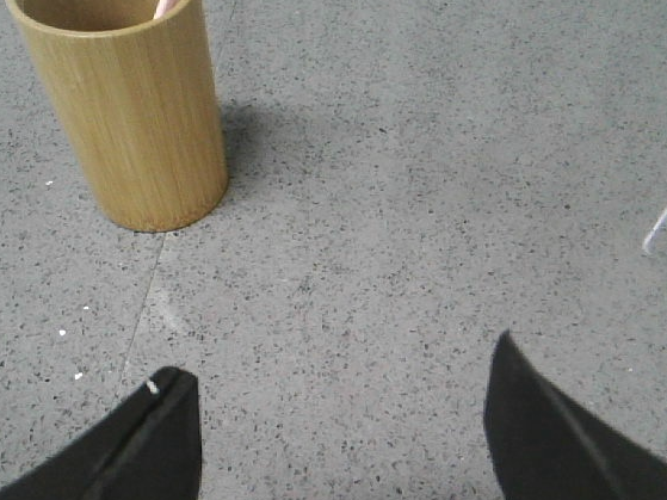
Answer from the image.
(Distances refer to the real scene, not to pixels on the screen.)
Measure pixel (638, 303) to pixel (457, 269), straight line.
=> Around 9.7 centimetres
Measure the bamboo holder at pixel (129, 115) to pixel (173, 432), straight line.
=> Around 20.3 centimetres
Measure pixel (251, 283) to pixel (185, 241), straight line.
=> Around 4.8 centimetres
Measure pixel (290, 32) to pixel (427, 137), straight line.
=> Around 15.0 centimetres
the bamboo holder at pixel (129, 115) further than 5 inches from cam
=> Yes
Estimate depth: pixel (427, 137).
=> Around 39.3 centimetres
